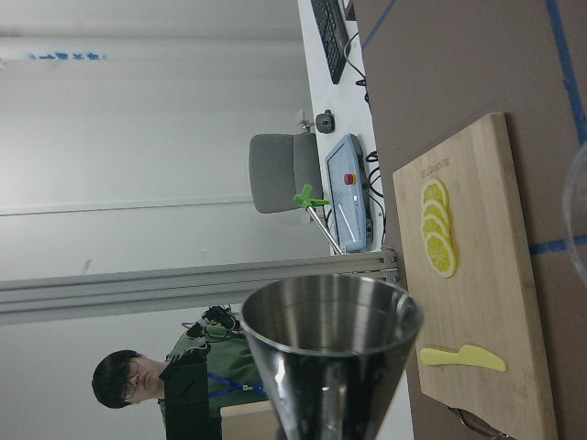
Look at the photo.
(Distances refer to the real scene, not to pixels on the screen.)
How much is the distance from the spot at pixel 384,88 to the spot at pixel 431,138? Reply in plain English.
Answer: Best guess: 169 millimetres.
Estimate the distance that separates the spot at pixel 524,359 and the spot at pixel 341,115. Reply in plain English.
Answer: approx 914 millimetres
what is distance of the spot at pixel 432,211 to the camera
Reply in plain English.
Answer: Roughly 543 millimetres.
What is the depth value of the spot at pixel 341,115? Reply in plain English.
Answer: Depth: 1210 millimetres.
